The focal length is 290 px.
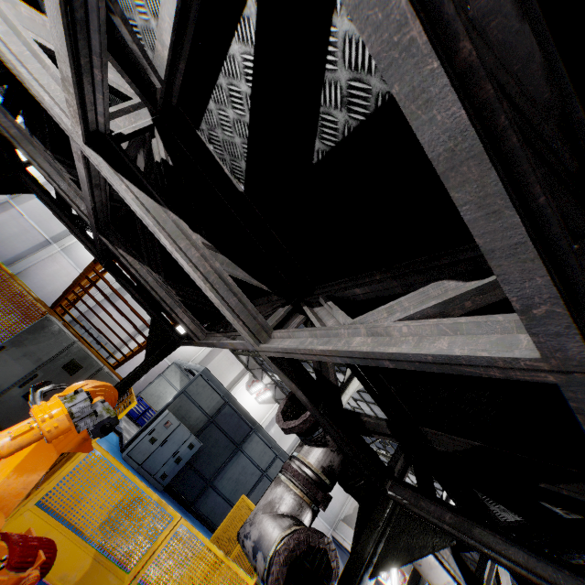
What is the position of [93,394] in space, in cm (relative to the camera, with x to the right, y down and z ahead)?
(-158, 81, 233)

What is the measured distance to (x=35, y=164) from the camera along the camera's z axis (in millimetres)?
3495

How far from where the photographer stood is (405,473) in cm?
305

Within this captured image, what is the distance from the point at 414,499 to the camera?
8.92ft

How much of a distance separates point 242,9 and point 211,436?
49.1 ft

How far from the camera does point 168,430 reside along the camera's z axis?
39.8ft

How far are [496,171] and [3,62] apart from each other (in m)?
5.23

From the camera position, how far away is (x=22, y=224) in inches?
736

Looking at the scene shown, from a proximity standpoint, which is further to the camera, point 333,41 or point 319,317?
point 319,317

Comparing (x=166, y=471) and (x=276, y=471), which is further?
(x=276, y=471)

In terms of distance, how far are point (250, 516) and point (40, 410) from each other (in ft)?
6.33

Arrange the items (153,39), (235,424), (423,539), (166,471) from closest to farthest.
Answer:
1. (153,39)
2. (423,539)
3. (166,471)
4. (235,424)

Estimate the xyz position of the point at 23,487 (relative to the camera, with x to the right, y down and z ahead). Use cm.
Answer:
(-199, 144, 216)

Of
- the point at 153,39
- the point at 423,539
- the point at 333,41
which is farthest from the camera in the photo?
the point at 423,539

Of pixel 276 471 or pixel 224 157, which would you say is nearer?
pixel 224 157

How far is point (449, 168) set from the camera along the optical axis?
646mm

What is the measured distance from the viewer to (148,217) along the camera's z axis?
213cm

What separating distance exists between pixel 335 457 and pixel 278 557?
3.10 feet

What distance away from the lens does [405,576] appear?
20.7 m

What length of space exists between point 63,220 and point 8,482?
4628mm

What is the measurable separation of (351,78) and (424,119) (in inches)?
41.3

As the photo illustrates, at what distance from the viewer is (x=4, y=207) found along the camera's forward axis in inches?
722

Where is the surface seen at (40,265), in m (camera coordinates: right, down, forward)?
(-16.23, -1.69, 18.84)
